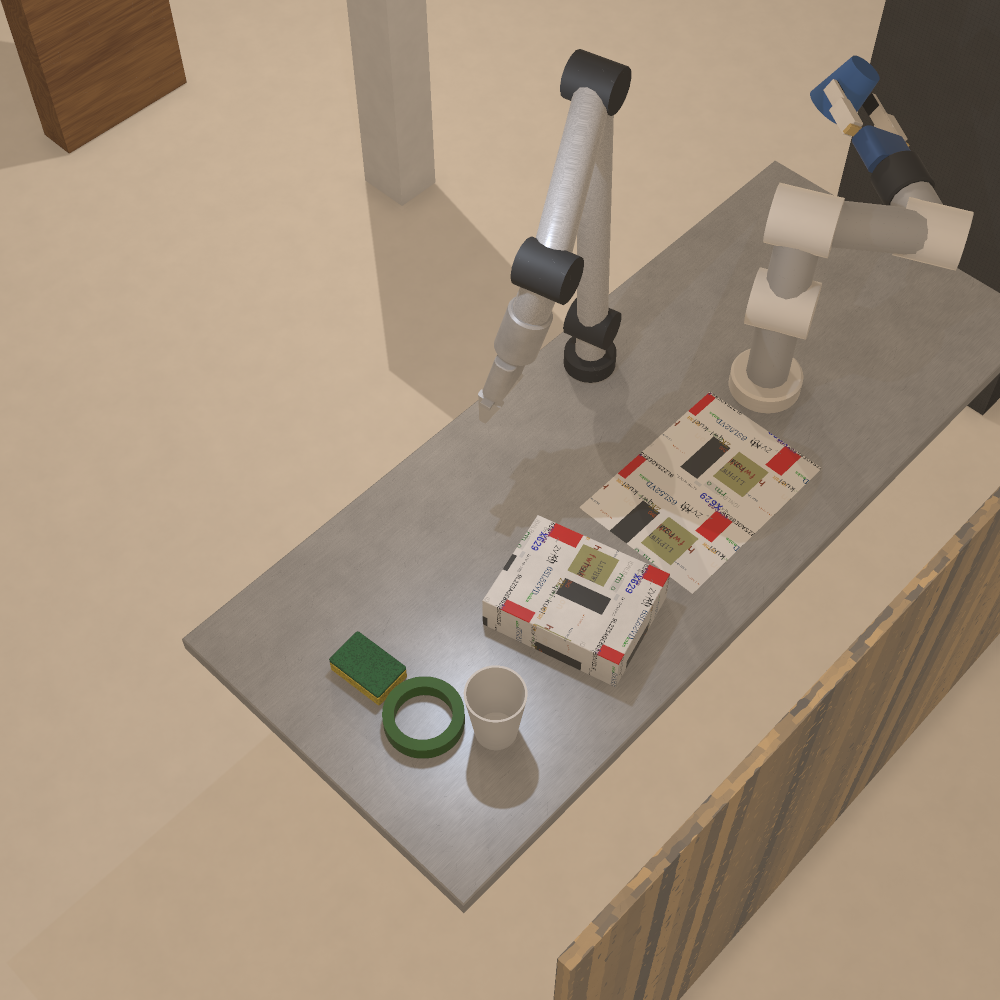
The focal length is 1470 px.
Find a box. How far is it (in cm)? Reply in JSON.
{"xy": [575, 600], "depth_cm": 193.9}
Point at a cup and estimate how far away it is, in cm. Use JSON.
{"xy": [850, 82], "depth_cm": 216.3}
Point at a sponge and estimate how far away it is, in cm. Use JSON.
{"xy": [368, 667], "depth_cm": 192.1}
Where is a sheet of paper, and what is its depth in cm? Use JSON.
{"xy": [700, 491], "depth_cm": 211.8}
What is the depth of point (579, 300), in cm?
211.4
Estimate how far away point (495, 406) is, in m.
1.88
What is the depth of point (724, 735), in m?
2.67
